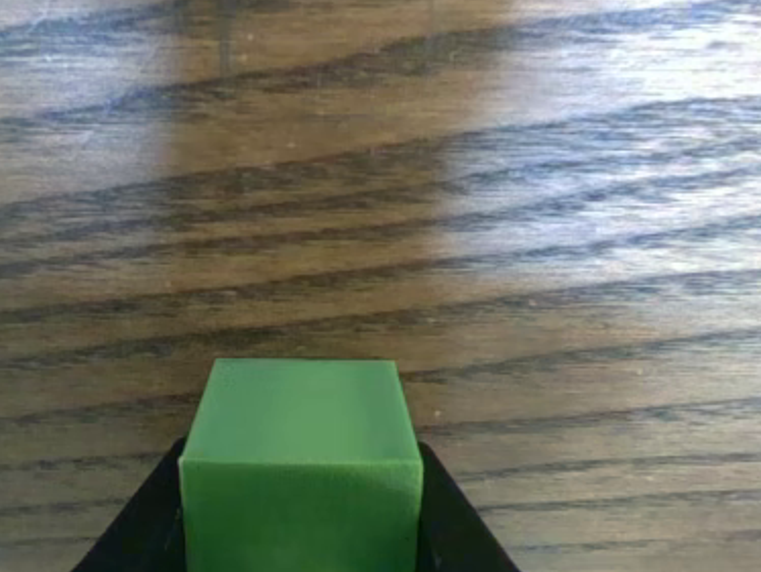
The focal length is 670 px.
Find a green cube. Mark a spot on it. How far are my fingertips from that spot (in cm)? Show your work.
Where the fingertips would meet: at (300, 480), depth ≈ 9.9 cm
Green cube: at (298, 463), depth ≈ 7.2 cm
Forward = object depth - fingertip depth = 7.2 - 9.9 = -2.7 cm
Right of the fingertips ≈ 0.0 cm
Down from the fingertips ≈ -1.0 cm
Straight-line distance = sqrt(forward^2 + right^2 + down^2) = sqrt((-2.7)^2 + 0.0^2 + (-1.0)^2) = 2.9 cm
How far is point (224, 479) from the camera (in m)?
0.072
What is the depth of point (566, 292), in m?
0.092
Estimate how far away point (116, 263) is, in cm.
9.2
